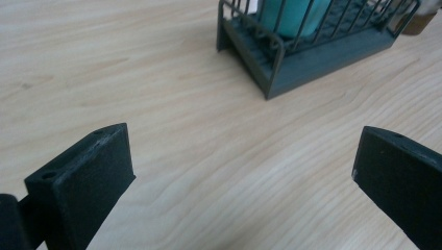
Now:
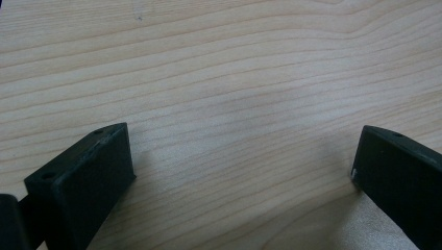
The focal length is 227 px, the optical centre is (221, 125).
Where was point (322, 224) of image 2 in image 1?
out of view
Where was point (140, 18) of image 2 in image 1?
out of view
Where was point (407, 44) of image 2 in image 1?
[217, 236]
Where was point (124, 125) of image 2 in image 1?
on the gripper
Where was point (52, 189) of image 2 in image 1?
on the gripper
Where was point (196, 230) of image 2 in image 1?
out of view
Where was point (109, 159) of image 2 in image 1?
on the gripper
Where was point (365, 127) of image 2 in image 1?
on the gripper
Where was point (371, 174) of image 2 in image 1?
on the gripper
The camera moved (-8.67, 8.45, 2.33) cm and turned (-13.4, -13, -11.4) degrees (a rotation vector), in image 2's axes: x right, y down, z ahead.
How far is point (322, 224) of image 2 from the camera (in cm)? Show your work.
In image 1: out of view, so can't triangulate
Estimated depth ≈ 9.0 cm
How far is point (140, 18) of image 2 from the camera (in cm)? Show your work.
In image 1: out of view, so can't triangulate
Estimated depth ≈ 13.5 cm
